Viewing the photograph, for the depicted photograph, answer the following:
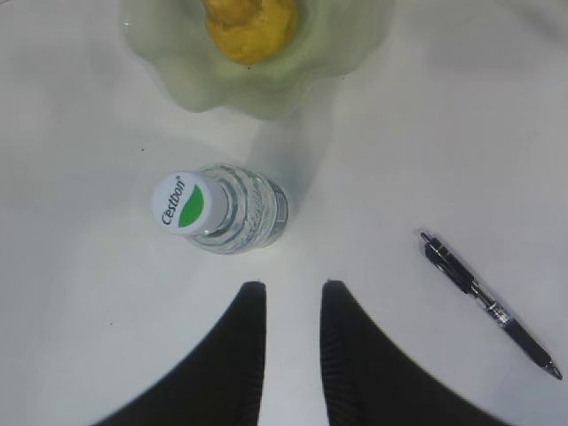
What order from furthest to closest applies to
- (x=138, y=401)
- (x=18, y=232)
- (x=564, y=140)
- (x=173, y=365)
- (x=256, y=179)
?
(x=18, y=232) > (x=173, y=365) > (x=564, y=140) > (x=256, y=179) > (x=138, y=401)

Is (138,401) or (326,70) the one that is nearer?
(138,401)

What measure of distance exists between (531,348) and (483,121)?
0.589 feet

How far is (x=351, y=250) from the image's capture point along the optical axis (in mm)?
368

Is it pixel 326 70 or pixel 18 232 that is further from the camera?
pixel 18 232

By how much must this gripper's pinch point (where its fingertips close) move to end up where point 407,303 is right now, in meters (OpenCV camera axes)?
(0.098, 0.053, 0.237)

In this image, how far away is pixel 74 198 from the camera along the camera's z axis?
41.6 centimetres

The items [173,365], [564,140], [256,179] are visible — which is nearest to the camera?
[256,179]

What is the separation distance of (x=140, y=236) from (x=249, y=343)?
0.340 metres

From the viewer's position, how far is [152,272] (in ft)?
1.307

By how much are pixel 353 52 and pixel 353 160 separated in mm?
91

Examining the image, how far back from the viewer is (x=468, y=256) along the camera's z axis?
351mm

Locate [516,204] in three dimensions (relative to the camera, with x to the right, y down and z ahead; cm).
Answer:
(18.3, 0.5, 34.7)

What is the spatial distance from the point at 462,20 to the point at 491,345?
0.262 metres

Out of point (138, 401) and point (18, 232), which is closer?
point (138, 401)

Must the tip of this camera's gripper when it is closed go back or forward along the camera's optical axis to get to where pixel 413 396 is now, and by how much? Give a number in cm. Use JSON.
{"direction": "back", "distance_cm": 5.2}

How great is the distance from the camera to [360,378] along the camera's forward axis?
0.074m

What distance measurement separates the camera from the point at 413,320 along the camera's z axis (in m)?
0.356

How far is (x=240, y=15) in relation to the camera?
324 mm

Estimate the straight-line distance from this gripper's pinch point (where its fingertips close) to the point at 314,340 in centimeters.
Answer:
26.5

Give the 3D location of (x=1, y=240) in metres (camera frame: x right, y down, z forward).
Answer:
(-0.275, 0.040, 0.428)

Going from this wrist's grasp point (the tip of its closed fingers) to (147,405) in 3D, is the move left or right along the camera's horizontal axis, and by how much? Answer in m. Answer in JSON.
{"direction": "left", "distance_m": 0.023}

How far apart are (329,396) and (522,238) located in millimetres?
300

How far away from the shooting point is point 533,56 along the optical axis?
351 millimetres

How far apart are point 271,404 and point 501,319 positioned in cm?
19.9

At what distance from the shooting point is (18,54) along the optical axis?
43.6 cm

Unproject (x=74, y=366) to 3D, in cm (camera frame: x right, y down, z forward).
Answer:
(-19.4, 15.4, 40.7)
